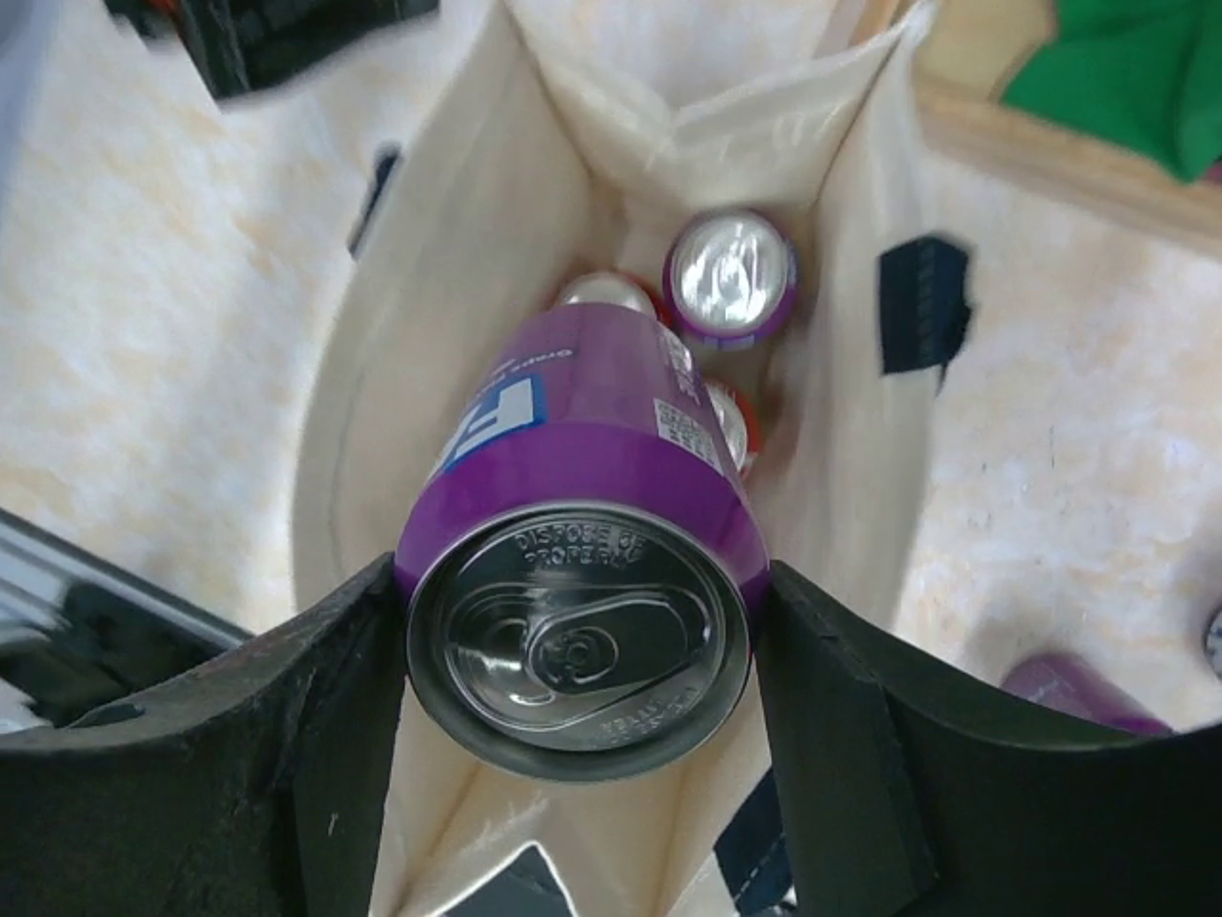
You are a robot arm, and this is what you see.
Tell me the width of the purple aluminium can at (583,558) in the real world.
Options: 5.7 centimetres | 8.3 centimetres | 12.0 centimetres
5.7 centimetres
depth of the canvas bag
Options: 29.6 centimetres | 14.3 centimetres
29.6 centimetres
